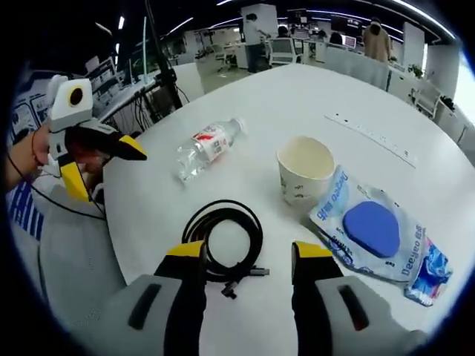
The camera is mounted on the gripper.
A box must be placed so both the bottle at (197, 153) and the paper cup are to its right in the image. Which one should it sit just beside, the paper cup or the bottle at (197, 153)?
the bottle
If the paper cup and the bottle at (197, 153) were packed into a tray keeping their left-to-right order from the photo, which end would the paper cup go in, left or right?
right
